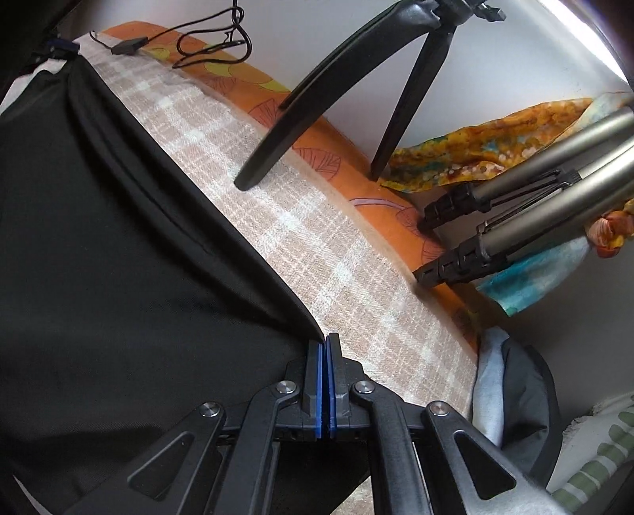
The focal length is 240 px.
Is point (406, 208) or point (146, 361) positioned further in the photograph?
point (406, 208)

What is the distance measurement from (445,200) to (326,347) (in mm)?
156

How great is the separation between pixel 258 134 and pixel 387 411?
0.578 feet

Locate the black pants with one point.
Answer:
[103, 246]

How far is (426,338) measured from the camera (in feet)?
0.54

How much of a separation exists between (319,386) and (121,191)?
0.15m

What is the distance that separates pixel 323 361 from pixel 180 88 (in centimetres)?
21.8

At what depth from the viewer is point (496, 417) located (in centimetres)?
13.9

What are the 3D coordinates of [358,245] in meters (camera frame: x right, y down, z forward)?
(0.026, -0.019, 0.159)

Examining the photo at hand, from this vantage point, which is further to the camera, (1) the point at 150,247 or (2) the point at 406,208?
(2) the point at 406,208

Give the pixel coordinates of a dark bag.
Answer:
(519,396)

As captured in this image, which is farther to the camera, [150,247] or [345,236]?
[345,236]

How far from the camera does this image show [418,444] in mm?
61

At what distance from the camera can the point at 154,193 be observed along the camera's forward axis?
11.0cm

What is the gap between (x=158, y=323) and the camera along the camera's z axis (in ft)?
0.32

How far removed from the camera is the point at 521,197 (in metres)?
0.12

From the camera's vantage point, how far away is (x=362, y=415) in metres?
0.07

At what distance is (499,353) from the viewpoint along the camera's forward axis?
0.18m

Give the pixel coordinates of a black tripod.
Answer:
[357, 79]

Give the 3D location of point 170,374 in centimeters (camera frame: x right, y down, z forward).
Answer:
(-6.8, 4.6, 9.2)

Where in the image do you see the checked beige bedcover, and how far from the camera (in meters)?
[301, 222], 0.143 meters
